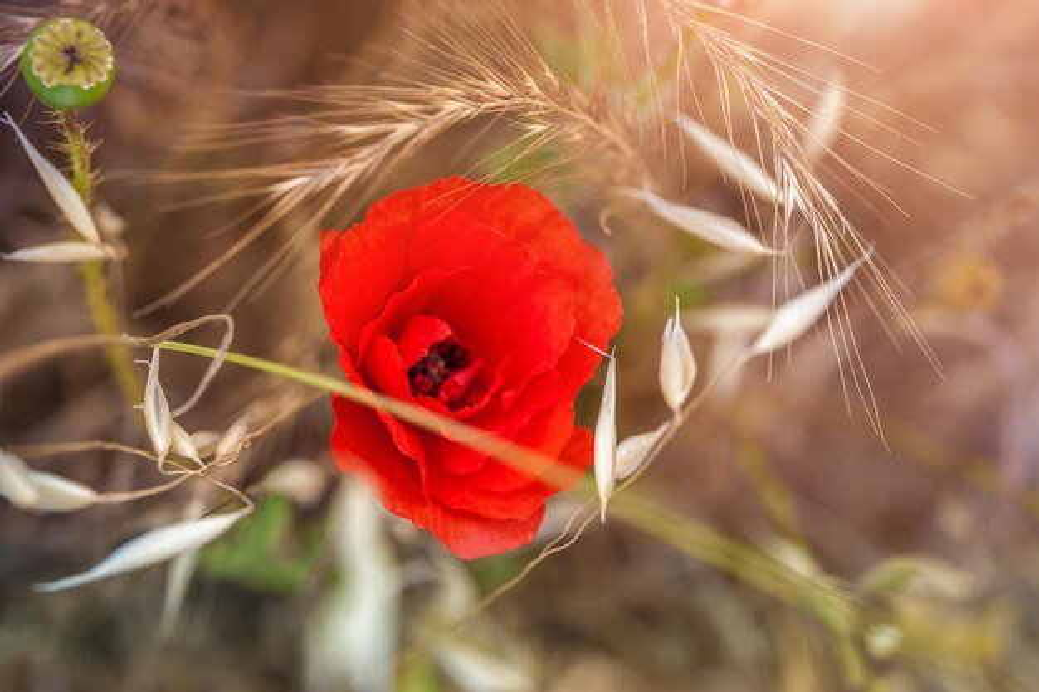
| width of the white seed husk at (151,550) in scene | 0.4 centimetres |
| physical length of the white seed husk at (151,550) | 2.9 centimetres |
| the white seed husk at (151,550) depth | 21.0 centimetres |
